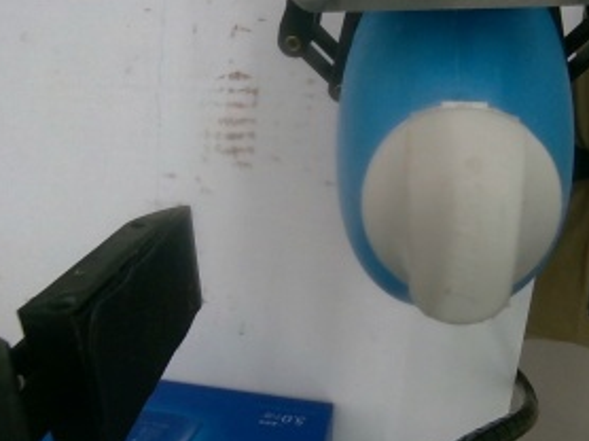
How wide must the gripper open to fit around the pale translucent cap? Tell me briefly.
About 3.1cm, judging by the image.

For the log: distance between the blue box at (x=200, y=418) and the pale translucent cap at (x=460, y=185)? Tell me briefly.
~36.0cm

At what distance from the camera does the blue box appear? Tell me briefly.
35.3cm from the camera.

